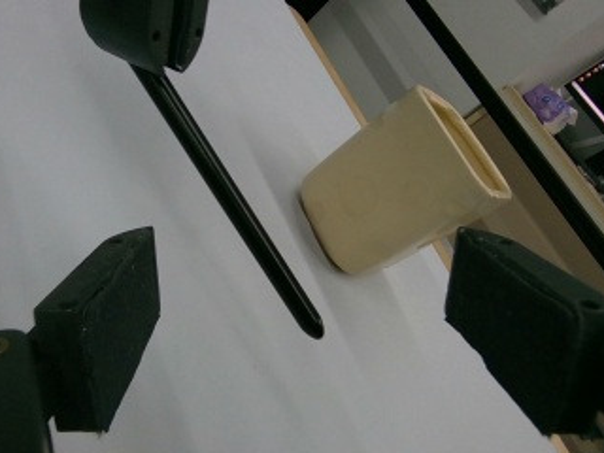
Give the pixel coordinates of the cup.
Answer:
(401, 184)

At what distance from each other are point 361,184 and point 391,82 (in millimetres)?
1392

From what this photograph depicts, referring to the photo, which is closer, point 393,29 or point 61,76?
point 61,76

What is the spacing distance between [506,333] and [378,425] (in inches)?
6.98

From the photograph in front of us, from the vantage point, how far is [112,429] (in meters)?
0.135

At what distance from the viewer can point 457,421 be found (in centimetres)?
29.7

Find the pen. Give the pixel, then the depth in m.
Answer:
(236,212), 0.123 m

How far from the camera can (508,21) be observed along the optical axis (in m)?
1.271

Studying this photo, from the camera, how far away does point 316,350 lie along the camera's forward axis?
0.232 meters

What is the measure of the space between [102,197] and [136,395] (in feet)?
0.293

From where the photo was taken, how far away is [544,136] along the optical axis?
1291 millimetres

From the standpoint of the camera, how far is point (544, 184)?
1.026 m

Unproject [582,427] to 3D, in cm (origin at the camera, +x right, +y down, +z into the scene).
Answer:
(4.7, 3.4, 7.3)

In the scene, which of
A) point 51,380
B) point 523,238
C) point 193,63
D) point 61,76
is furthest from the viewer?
point 523,238

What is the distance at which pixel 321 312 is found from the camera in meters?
0.252

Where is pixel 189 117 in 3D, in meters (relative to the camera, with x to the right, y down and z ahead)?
(-0.033, -0.032, 0.118)

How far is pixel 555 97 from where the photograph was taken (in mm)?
1319

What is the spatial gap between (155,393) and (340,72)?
165.6 centimetres

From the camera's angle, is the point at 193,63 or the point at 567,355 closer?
the point at 567,355
